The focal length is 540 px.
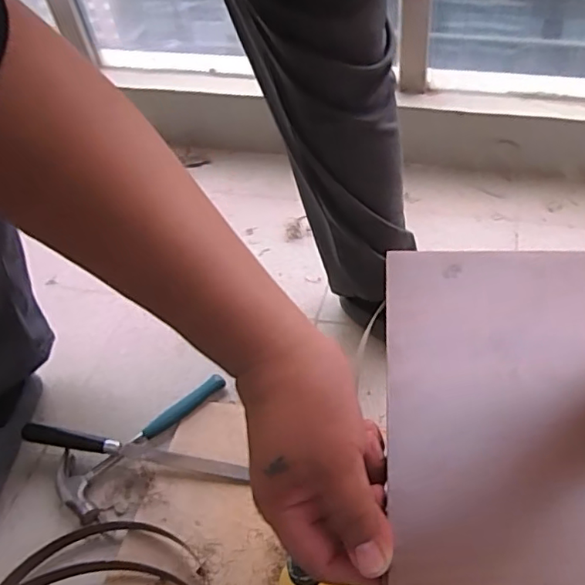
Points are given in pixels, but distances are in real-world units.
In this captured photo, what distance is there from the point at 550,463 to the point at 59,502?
0.612 m

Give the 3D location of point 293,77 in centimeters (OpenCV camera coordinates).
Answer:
(0.6, -20.3, 57.5)

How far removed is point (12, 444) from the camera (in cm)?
72.8

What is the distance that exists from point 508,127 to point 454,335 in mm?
821

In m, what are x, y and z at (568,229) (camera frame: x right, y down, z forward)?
(0.491, -0.106, 0.937)

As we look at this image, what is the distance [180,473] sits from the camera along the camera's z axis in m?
0.662

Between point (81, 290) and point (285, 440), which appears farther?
point (81, 290)

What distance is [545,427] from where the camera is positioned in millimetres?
307

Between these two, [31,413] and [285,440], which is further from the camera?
[31,413]

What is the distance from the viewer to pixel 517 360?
334 millimetres

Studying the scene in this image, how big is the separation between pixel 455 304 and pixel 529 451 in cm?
11.8

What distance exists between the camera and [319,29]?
493 millimetres

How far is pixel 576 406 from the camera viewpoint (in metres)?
0.312

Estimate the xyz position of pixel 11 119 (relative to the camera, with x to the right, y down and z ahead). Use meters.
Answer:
(-0.125, -0.074, 0.280)

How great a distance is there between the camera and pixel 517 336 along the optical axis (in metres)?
0.348

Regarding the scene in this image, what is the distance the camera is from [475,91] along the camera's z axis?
105.6cm

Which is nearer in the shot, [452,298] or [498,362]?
[498,362]

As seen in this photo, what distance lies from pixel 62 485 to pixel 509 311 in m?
0.578

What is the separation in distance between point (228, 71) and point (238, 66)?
0.022 m

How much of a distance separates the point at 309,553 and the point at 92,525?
0.485 meters

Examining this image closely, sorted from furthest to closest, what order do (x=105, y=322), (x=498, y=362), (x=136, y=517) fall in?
(x=105, y=322) > (x=136, y=517) > (x=498, y=362)

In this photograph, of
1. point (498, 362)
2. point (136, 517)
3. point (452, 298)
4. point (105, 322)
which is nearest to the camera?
point (498, 362)

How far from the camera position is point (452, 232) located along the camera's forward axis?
3.294 feet
